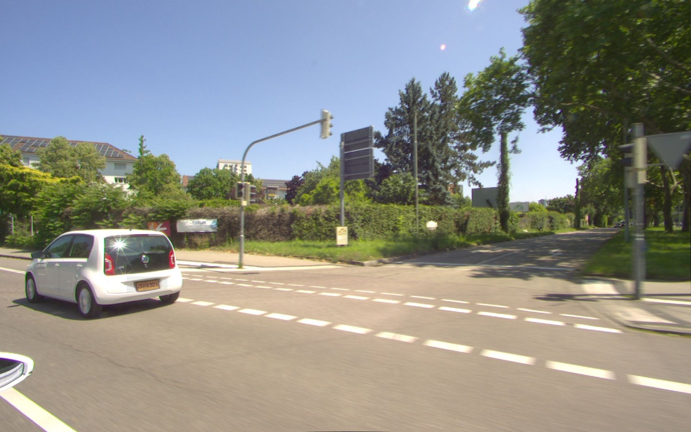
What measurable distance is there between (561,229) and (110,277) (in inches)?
2730

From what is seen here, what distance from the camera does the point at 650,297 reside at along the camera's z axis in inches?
296

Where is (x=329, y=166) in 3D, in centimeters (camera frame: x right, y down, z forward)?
(-208, -681, 4467)

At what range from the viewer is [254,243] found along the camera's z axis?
19093mm

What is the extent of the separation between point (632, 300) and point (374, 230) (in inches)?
647

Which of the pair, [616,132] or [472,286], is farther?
[616,132]

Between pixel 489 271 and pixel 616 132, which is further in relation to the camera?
pixel 616 132

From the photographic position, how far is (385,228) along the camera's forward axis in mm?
24083

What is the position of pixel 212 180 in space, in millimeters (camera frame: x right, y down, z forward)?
(-27144, -8223, 72152)

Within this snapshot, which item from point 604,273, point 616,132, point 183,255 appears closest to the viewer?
point 183,255

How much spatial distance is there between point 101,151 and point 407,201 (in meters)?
54.1

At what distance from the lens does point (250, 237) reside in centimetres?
2019

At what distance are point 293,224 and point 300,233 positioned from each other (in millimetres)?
643

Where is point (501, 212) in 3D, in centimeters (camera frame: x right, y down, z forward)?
(1786, -105, 4069)

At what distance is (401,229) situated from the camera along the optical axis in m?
25.0

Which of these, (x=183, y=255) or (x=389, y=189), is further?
(x=389, y=189)

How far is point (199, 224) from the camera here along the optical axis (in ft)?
65.1

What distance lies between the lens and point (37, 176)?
28169 millimetres

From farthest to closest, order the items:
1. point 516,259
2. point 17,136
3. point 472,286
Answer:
point 17,136
point 516,259
point 472,286

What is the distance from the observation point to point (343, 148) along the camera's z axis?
17.7m

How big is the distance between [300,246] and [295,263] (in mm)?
2554

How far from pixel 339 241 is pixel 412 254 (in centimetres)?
358

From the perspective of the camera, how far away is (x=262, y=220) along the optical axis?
2021 centimetres
